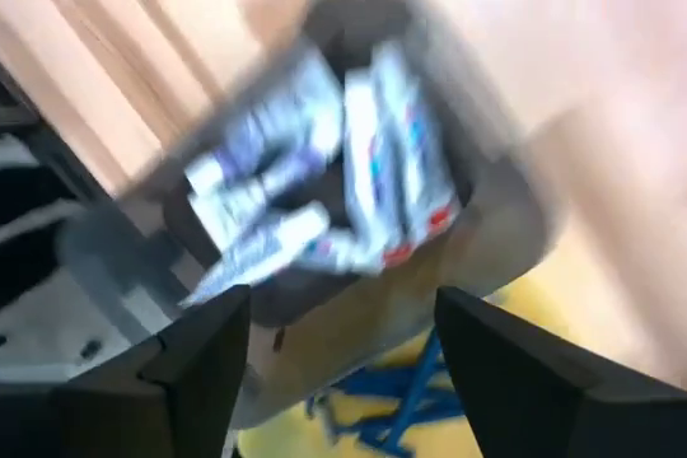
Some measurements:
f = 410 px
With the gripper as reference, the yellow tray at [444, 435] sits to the right.
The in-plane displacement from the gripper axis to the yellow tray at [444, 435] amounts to 8.5 centimetres right and 17.5 centimetres down.
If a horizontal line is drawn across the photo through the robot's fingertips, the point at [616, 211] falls above it.
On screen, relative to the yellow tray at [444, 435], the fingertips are higher.
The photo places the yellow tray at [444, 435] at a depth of 28.3 centimetres.
